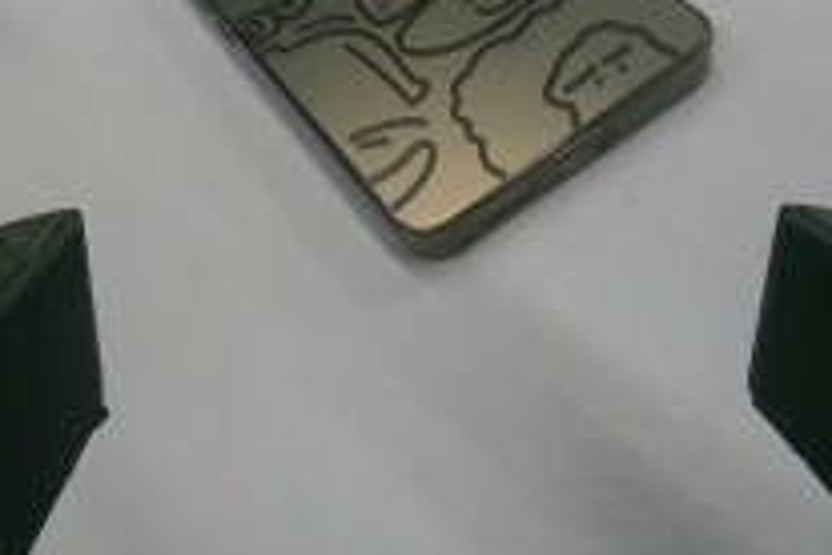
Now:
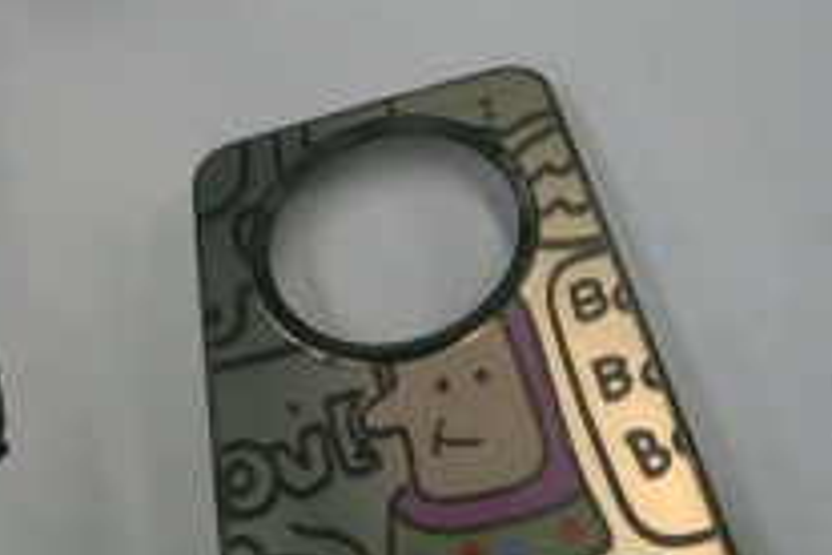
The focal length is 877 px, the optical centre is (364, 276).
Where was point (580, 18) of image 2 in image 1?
out of view
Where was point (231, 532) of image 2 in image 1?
[260, 51]
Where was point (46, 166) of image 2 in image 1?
out of view
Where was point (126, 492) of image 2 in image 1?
[180, 97]
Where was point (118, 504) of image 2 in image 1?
[178, 105]
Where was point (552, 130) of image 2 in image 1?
out of view
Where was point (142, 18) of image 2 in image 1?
out of view
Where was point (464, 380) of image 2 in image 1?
out of view
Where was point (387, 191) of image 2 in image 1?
out of view
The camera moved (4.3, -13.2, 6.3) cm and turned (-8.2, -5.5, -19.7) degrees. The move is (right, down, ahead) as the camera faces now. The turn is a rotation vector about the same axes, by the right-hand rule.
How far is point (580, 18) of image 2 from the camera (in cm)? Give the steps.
Match in image 1: out of view, so can't triangulate
Depth: about 20.4 cm
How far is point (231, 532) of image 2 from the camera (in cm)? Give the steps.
Match in image 1: (260, 51)
Lens distortion: small
With the camera's turn undone = (260, 51) rotated by (8.2, 5.5, 19.7) degrees = (448, -95)
Shift in y = -95 - 532 = -627 px
Pixels from centre = -95 - 276 = -371 px
Depth = (focal length * move down - pixels from centre * move ahead) / shift = (877 * (-13.2) - (-371) * 6.3) / (-627) = (-11576.4 - (-2337.3)) / (-627) = -9239.1 / (-627) = 14.7 cm
